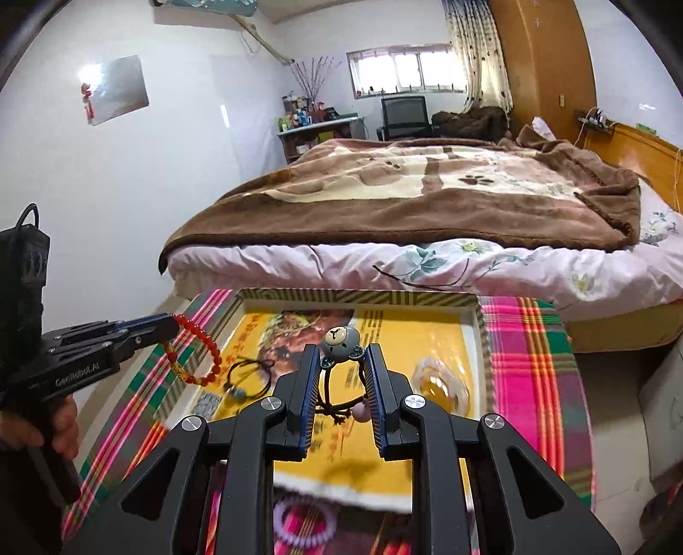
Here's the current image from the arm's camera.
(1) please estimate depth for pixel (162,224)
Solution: Estimated at 123.1 centimetres.
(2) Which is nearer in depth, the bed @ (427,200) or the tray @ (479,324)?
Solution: Going with the tray.
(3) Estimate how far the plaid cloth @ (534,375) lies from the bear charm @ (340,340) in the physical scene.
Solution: Just about 23.0 centimetres.
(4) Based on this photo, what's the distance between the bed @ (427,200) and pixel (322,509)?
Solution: approx 72.5 centimetres
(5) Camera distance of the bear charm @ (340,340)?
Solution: Estimated at 12.3 centimetres.
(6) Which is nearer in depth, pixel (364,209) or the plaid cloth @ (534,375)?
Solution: The plaid cloth @ (534,375), I think.
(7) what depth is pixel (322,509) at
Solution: 15.5 centimetres.
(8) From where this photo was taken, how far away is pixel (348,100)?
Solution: That's 214.6 centimetres.
